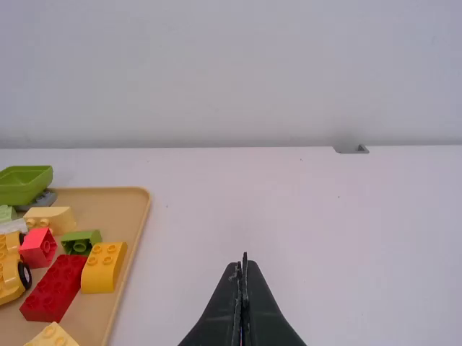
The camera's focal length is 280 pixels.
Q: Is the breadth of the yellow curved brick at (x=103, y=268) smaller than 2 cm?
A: no
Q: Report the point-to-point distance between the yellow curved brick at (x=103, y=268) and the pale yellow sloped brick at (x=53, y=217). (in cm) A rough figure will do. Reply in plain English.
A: 11 cm or so.
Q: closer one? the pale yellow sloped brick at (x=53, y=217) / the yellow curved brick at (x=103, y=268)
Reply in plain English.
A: Closer: the yellow curved brick
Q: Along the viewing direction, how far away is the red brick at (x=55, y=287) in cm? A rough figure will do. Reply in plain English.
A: 27 cm from the camera.
